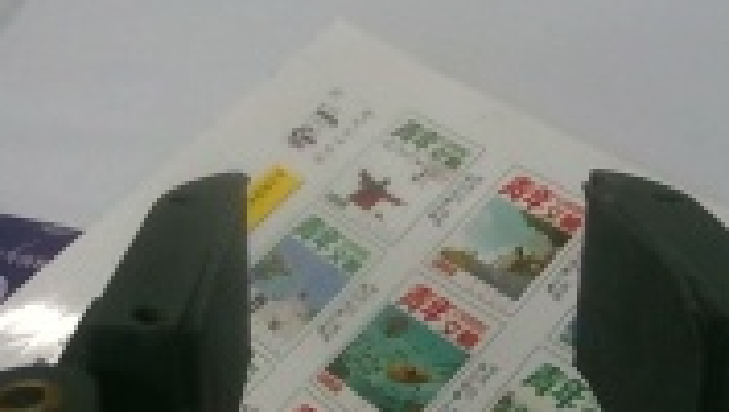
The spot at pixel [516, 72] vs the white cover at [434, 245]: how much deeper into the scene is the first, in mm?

69 mm

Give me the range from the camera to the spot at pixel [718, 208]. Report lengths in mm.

205 mm

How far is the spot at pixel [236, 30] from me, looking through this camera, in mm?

324 mm

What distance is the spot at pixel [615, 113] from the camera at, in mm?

252 mm

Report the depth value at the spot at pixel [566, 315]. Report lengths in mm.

186 mm

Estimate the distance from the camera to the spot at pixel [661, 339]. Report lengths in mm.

81 mm

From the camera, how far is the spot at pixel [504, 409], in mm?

175 mm

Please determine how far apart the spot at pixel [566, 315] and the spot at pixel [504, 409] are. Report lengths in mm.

25 mm

